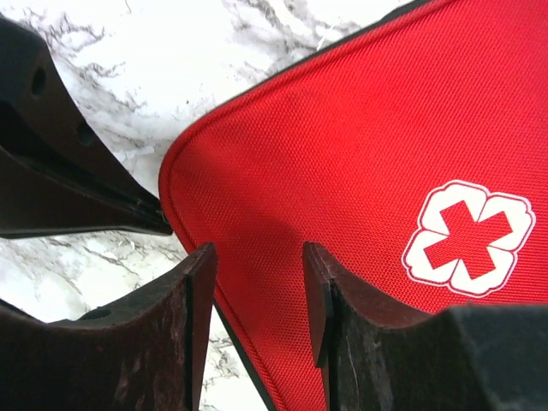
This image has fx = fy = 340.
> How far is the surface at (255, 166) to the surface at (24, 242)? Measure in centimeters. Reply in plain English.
A string stretched from the surface at (255, 166) to the surface at (24, 242) would measure 22.3 cm.
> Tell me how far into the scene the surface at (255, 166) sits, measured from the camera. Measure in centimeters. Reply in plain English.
From the viewpoint of this photo, the surface at (255, 166) is 16.2 cm away.
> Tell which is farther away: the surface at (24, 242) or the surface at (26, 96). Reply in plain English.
Ranking the surface at (24, 242) and the surface at (26, 96) by depth, the farther comes out as the surface at (24, 242).
